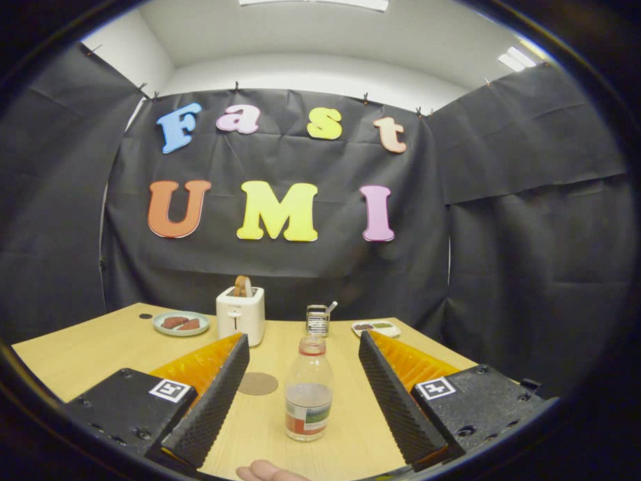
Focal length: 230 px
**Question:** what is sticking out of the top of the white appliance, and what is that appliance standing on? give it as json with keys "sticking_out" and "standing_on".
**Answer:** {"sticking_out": "bread", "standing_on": "table"}

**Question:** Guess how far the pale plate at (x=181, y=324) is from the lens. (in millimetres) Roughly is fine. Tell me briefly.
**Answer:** 586 mm.

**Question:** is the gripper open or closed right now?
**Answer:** the gripper is open.

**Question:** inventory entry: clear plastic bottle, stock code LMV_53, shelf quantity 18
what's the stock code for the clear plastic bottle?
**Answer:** the stock code is LMV_53.

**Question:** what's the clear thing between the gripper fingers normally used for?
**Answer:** it's a bottle, normally used for holding drinks or other liquids.

